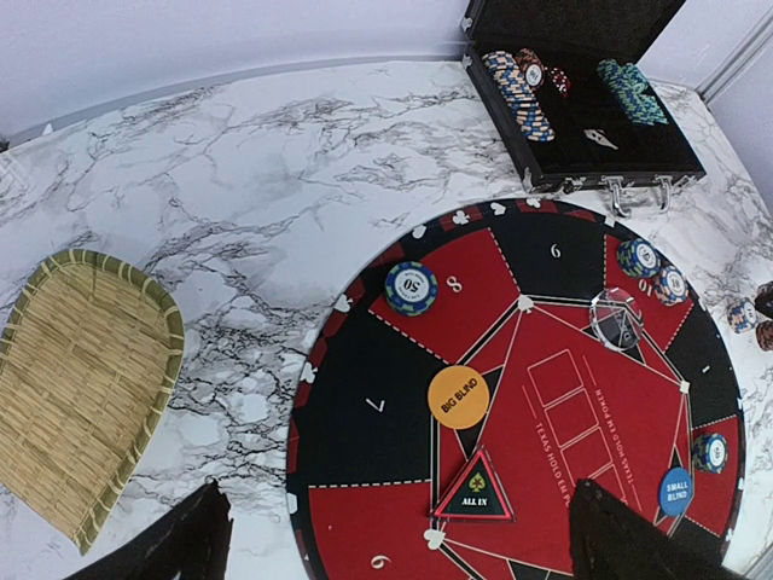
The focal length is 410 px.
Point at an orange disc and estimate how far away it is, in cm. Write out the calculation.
Position in the image: (457, 398)
Opposite edges: (458, 366), (458, 428)
Size in pixels = 428 − 366 = 62 px
Actual size ≈ 4.7 cm
Distance from the camera = focal length × actual size ÷ size in pixels = 410 × 4.7 ÷ 62 = 31.1 cm
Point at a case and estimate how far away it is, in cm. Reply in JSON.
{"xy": [573, 35], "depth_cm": 42.3}
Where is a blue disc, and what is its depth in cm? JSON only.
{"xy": [678, 482], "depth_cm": 30.0}
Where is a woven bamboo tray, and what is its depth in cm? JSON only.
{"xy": [92, 341], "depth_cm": 26.3}
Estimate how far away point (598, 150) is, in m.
0.419
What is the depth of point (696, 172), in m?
0.413
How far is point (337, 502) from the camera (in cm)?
26.3
